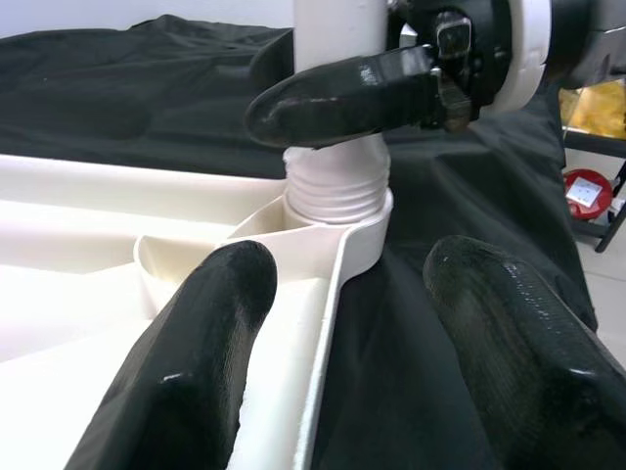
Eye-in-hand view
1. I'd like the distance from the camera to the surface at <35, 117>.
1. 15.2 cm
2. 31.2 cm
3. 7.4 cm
2
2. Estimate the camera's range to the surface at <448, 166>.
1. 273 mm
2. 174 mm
1
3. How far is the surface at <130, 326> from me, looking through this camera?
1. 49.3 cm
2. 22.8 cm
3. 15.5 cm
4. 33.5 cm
3
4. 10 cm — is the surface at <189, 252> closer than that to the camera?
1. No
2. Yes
1
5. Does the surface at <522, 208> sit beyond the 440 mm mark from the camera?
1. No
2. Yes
1
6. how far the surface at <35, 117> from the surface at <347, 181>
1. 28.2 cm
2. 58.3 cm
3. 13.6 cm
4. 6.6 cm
1
